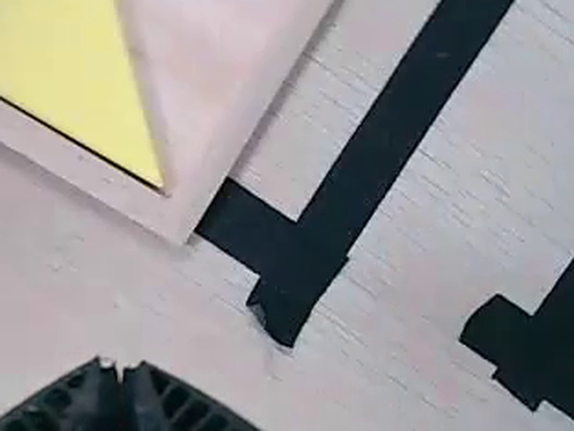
> Tell me how far into the scene the spot at 310,83 sits, measured from the camera.
24.7 cm
> Is the yellow triangle at 43,37 more distant from the camera than 11 cm? Write 1 for yes and 0 for no.
1
> Depth reading at the spot at 17,224?
23.0 cm
> Camera-to-spot at 320,257 range?
25.1 cm
> Work out how far the spot at 153,158 is from the camera's viewpoint.
23.2 cm
> what depth is the spot at 162,28 at
23.5 cm
> Is the separation between the spot at 332,257 and the camera under 50 cm? Write 1 for yes and 0 for no.
1
> Could you tell me how far apart the spot at 310,83 and the yellow triangle at 43,37 really are?
7.7 cm
